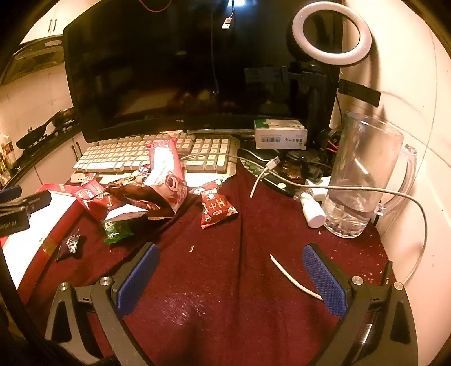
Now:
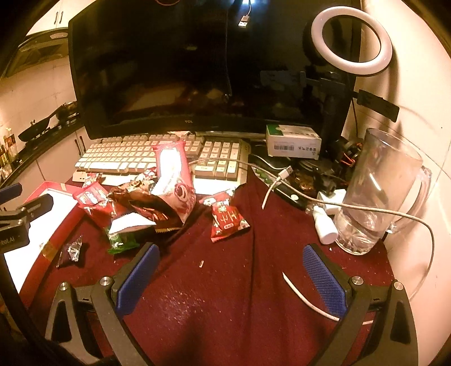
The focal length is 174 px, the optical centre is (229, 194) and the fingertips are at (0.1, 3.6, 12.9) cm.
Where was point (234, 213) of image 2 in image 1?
[222, 201]
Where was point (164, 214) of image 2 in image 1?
[156, 205]
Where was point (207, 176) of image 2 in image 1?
[198, 170]
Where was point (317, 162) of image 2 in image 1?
[304, 152]
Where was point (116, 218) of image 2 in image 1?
[112, 209]
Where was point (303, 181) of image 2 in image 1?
[291, 171]
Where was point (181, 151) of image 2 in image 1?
[173, 148]
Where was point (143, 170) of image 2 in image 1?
[137, 167]
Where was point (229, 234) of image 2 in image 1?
[218, 221]
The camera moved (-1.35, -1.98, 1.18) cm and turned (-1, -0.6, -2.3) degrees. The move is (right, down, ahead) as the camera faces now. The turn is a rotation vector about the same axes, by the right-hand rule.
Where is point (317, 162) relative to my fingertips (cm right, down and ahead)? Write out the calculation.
In image 1: (304, 152)
Lens distortion: large, but it mostly cancels out here
Corrected for the turn = (304, 152) rotated by (1, 0.6, 2.3) degrees = (308, 152)
Disparity in y = 152 - 162 = -10 px
Pixels from centre = 152 - 194 = -42 px
Depth = (focal length * move down - pixels from centre * move ahead) / disparity = (174 * (-1.98) - (-42) * 1.18) / (-10) = (-344.52 - (-49.56)) / (-10) = -294.96 / (-10) = 29.5 cm
Right of the camera ≈ 16.6 cm
Down from the camera ≈ -6.0 cm
Offset = (right, down, depth) - fingertips = (16.6, -6.0, 29.5) - (0.1, 3.6, 12.9) = (16.5, -9.6, 16.6) cm
Between the fingers? no
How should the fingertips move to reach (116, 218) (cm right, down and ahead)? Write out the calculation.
In image 1: (112, 209)
Lens distortion: too large to triangulate
Estimated depth ≈ 18.1 cm
Right of the camera ≈ -14.0 cm
Down from the camera ≈ 3.0 cm
Offset = (right, down, depth) - fingertips = (-14.0, 3.0, 18.1) - (0.1, 3.6, 12.9) = (-14.1, -0.6, 5.2) cm
Between the fingers? no
